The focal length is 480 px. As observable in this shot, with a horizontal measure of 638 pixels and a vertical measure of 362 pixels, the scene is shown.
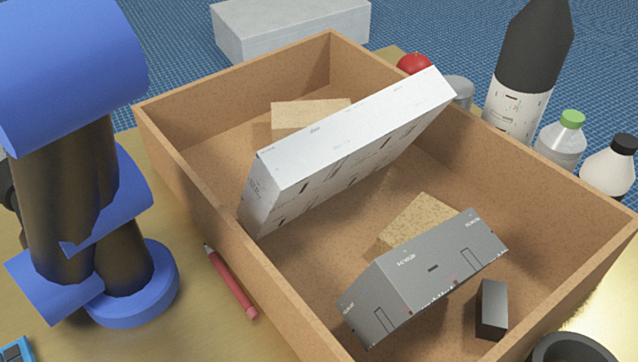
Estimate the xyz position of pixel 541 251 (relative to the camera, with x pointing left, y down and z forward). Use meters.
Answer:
(-0.318, 0.100, 0.688)

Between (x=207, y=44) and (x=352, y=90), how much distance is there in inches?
64.52

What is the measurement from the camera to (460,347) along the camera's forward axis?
1.927ft

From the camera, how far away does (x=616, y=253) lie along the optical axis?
582 millimetres

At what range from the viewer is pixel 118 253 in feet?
1.792

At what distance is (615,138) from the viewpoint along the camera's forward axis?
1.982 ft

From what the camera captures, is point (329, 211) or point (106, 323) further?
point (329, 211)

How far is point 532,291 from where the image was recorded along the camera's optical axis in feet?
2.105

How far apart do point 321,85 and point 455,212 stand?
0.411 m

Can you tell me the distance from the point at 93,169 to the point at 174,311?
0.277 meters

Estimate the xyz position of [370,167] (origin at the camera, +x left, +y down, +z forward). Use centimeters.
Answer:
(-8.0, -2.1, 74.0)

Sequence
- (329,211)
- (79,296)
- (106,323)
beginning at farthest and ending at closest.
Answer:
1. (329,211)
2. (106,323)
3. (79,296)

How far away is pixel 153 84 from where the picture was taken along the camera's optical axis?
2117 mm

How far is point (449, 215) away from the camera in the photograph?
0.694 meters

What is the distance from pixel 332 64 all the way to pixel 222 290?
50.5 cm

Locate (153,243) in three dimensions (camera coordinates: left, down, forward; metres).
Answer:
(0.229, 0.086, 0.658)

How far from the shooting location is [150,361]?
1.895ft

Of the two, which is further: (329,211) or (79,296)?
(329,211)

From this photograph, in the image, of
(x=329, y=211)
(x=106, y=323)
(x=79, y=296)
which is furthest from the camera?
(x=329, y=211)

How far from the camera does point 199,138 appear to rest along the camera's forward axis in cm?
84.9

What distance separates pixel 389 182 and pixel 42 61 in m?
0.573

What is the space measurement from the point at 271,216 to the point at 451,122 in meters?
0.333
